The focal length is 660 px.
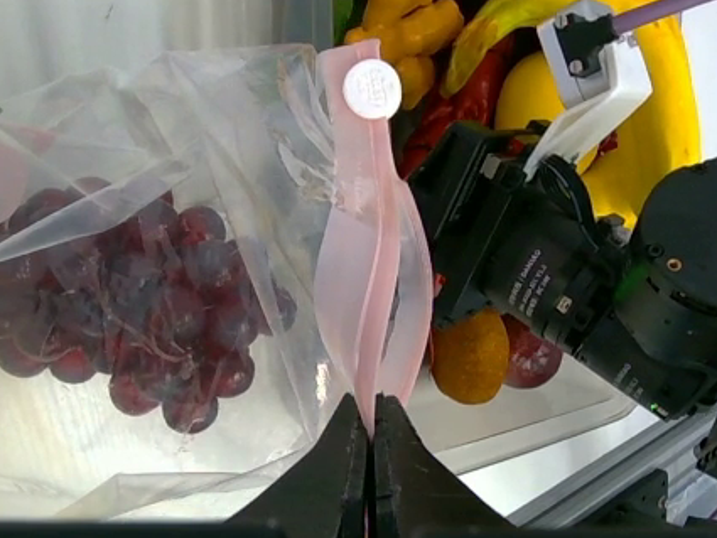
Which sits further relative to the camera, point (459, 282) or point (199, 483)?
point (199, 483)

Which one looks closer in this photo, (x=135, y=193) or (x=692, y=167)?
(x=692, y=167)

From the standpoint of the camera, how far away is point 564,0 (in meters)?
0.358

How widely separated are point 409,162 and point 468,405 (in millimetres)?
167

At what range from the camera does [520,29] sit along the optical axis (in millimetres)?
419

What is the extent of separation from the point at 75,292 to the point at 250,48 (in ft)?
0.504

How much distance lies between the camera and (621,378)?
0.891 ft

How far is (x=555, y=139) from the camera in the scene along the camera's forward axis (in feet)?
0.933

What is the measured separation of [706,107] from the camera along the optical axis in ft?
2.244

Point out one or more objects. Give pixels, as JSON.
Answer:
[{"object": "clear zip-top bag", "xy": [230, 130]}]

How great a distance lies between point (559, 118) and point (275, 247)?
154 millimetres

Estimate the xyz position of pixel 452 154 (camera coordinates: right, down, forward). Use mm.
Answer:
(40, -49, 284)

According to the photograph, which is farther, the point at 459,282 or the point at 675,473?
the point at 675,473

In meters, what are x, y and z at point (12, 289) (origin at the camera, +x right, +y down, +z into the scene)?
(-0.154, 0.009, 0.298)

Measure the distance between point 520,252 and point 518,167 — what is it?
0.037 meters

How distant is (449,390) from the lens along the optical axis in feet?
1.428

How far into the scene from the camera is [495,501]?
0.531 m

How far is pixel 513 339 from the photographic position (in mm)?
456
